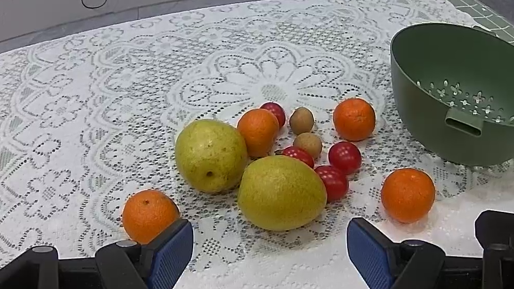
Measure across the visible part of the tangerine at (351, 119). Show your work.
Actual size: about 4.3 cm
Opposite edges: (332, 119), (375, 119)
Size in pixels = 375 - 332 = 43 px
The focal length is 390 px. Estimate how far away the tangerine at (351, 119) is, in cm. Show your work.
Depth = focal length * actual size / size in pixels = 390 * 4.3 / 43 = 39.0 cm
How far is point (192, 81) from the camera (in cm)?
47.9
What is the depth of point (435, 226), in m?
0.309
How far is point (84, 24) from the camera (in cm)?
160.5
